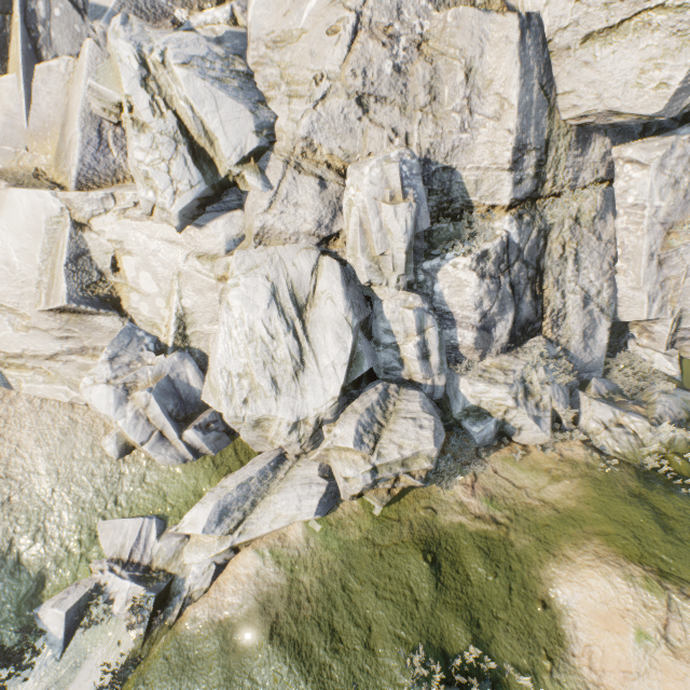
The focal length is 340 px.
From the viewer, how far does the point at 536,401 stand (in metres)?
11.6

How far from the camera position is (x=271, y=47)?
11320mm

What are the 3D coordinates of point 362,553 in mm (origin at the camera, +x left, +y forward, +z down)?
(-506, 9812, 5933)

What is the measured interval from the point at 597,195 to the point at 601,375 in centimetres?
671

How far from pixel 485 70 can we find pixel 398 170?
4.45 metres

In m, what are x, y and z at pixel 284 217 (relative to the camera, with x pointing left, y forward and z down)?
(2.00, 11.31, -4.19)

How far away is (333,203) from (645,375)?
45.0 feet

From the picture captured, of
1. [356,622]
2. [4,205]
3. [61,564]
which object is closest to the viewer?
[356,622]

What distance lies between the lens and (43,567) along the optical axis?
33.4ft

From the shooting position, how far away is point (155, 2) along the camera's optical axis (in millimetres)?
11703

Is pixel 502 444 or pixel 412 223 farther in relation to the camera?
pixel 502 444

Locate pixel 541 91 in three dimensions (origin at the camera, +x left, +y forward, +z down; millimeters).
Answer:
(-6216, 10898, -8021)

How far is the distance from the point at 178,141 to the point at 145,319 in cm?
593

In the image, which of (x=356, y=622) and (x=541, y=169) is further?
(x=541, y=169)

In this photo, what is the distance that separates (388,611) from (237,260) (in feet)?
36.1

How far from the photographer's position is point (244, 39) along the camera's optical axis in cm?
1177

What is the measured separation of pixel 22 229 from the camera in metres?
11.8

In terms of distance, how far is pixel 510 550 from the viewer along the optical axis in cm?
959

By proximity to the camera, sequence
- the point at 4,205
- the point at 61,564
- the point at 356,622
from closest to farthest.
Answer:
1. the point at 356,622
2. the point at 61,564
3. the point at 4,205

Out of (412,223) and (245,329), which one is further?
(245,329)

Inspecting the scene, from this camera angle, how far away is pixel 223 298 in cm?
1201

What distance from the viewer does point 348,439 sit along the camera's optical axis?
9.73 metres

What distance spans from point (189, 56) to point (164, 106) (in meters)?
1.71
